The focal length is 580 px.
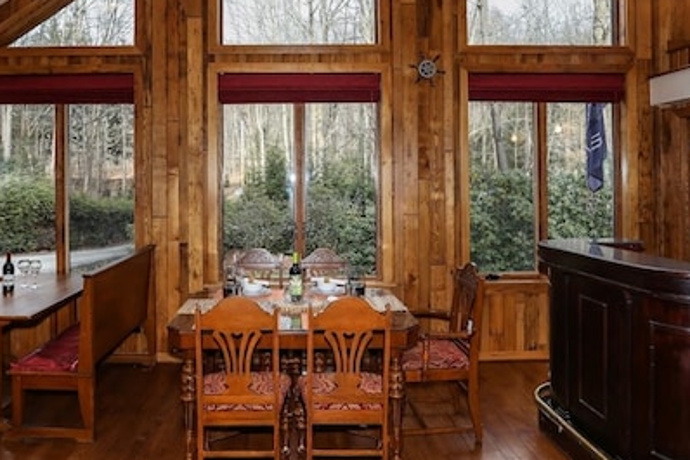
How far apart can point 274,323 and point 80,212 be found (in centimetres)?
307

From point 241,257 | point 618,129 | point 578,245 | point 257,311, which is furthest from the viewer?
point 618,129

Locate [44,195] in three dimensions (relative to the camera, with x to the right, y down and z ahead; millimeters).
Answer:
(-2697, -310, 4947)

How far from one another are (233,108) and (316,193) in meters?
1.05

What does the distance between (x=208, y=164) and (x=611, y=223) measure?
3.63 m

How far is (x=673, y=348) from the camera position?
272 cm

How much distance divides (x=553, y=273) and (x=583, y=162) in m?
2.06

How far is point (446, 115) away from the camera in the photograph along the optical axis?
5.00 meters

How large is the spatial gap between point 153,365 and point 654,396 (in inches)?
145

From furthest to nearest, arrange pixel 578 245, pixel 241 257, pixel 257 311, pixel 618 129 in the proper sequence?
pixel 618 129 > pixel 241 257 > pixel 578 245 > pixel 257 311

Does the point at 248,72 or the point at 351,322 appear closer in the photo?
the point at 351,322

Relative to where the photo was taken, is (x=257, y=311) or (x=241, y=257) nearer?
(x=257, y=311)

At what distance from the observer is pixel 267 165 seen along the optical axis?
505 cm

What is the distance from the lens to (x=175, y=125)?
190 inches

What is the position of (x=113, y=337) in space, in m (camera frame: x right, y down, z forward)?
(-1.59, 0.73, 3.91)

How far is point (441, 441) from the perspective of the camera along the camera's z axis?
366 centimetres

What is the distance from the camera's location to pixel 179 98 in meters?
4.81

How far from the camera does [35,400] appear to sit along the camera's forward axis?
13.4ft

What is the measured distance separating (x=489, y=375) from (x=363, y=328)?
2457 millimetres

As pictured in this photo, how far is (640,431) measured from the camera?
2.88 metres

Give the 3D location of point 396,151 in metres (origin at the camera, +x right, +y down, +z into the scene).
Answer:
(0.43, -0.68, 4.98)

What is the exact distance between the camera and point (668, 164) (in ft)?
17.2

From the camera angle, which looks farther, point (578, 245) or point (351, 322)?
point (578, 245)
